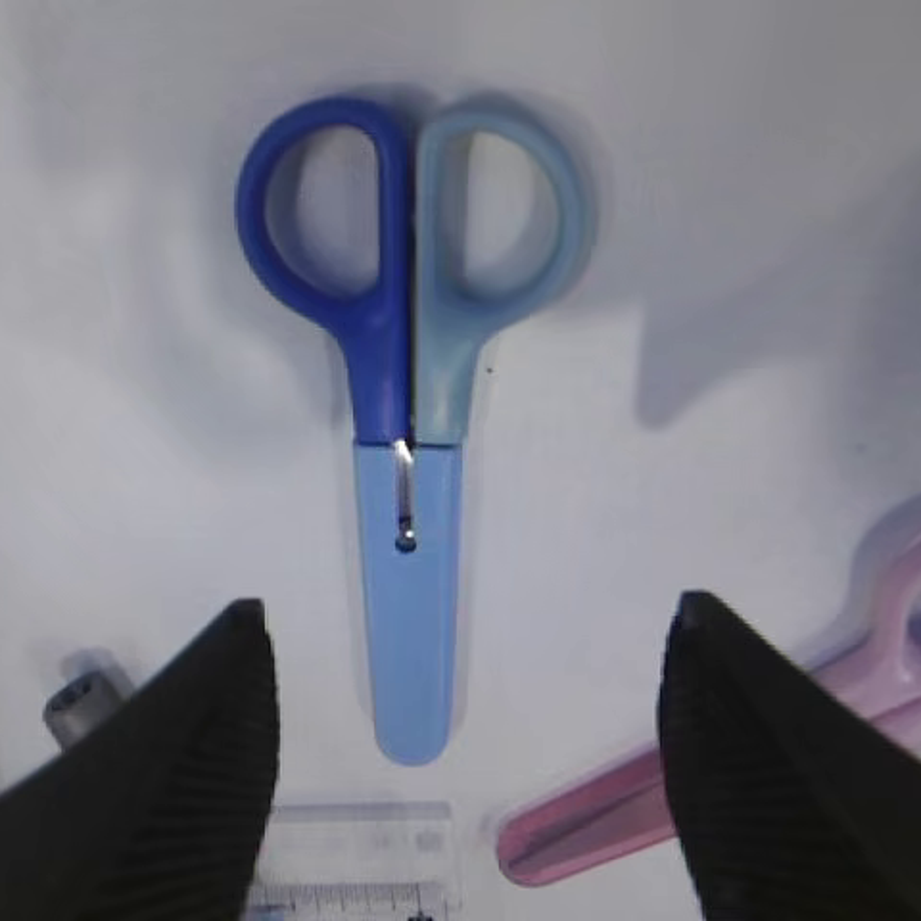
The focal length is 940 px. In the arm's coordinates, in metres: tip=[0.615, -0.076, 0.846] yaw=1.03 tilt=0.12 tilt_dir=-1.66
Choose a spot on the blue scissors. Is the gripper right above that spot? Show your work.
Blue scissors: at (407, 384)
Spot straight below the gripper: (487, 447)
Error right in the picture ≈ -0.013 m
Error up in the picture ≈ 0.013 m
Picture right, in the arm's axes = (cos(yaw), sin(yaw)) = (cos(1.03), sin(1.03)) = (0.515, 0.857)
Picture up, in the arm's axes = (-sin(yaw), cos(yaw)) = (-0.857, 0.515)
Move = error right * picture right + error up * picture up = -0.013 * (0.515, 0.857) + 0.013 * (-0.857, 0.515) = (-0.018, -0.004) m
Target = tip + move = (0.615, -0.076) + (-0.018, -0.004) = (0.597, -0.080) m
Distance to move = sqrt((-0.018)^2 + (-0.004)^2) = 0.018 m
Lined up (within 0.02 m)? 0.018 < 0.02, so yes
